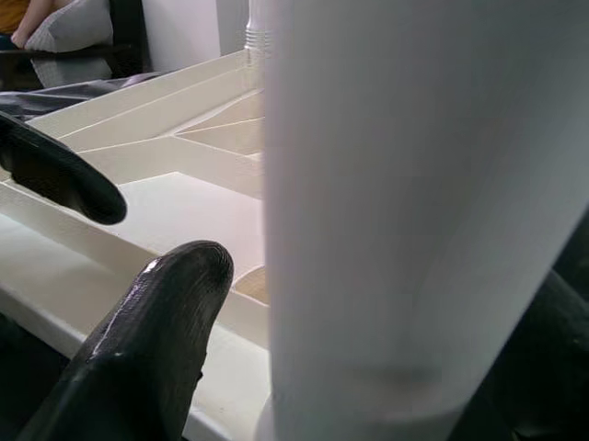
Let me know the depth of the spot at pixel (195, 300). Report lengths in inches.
2.9 in
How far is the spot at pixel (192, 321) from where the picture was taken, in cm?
7.0 cm
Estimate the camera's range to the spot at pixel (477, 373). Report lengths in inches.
2.6 in
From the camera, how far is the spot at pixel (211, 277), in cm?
8.2 cm
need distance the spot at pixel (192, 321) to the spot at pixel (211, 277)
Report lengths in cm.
1.3 cm
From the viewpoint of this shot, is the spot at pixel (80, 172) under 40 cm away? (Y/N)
Y
